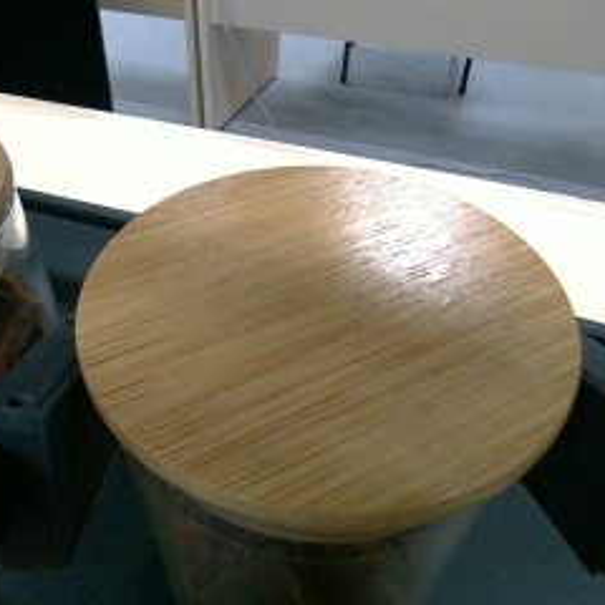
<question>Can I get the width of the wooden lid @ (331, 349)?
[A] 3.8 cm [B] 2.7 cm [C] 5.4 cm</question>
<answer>[C] 5.4 cm</answer>
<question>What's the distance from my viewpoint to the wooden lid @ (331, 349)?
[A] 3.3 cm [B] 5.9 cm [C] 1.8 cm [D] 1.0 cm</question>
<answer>[B] 5.9 cm</answer>
